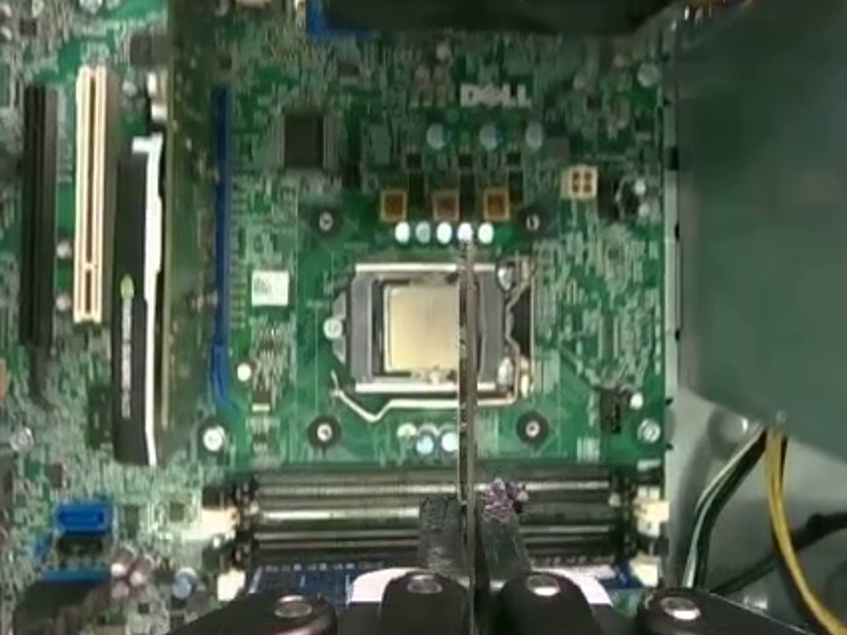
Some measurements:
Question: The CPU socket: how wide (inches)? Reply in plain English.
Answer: I'd put it at 2.7 in.

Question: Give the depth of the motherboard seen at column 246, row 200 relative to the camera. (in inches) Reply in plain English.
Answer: Its depth is about 11.2 in.

